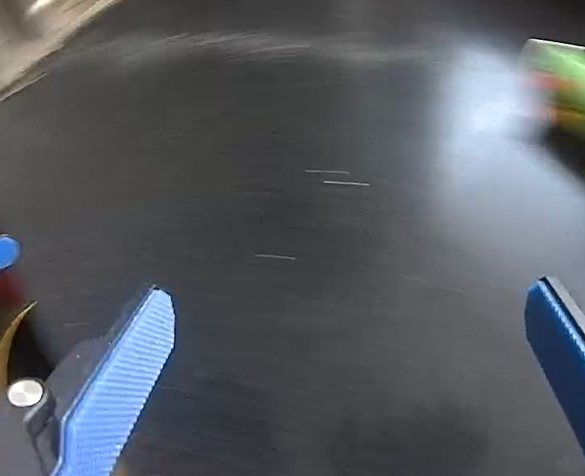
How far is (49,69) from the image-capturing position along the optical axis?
0.452 metres

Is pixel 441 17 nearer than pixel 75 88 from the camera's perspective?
Yes

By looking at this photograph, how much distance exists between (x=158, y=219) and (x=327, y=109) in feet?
0.482

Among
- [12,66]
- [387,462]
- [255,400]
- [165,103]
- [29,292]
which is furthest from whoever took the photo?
[12,66]

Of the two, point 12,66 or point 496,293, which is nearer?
point 496,293

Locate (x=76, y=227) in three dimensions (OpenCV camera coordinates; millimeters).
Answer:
(-170, -4, 366)

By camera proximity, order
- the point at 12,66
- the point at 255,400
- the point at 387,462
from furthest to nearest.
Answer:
the point at 12,66 > the point at 255,400 > the point at 387,462

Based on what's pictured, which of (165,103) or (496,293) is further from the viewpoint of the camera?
(165,103)

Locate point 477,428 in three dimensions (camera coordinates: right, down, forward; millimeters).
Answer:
(100, 111, 254)

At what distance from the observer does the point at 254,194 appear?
1.121ft

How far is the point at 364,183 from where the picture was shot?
1.072 ft

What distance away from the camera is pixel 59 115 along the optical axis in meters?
0.419

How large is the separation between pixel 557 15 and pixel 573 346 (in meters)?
0.364

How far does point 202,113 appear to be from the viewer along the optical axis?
0.380 metres

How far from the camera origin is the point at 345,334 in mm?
293

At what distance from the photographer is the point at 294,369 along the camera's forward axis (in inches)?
11.48

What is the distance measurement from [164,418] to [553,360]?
25.5cm

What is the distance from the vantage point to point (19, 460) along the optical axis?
67 millimetres

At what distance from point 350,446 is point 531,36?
32.9 cm

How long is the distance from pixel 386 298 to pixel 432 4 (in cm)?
25.3

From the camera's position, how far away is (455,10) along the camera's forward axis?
36.7cm

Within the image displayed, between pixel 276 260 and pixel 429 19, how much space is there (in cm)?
23.3

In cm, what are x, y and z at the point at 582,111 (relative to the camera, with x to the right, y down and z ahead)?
(18.4, -7.6, 27.1)
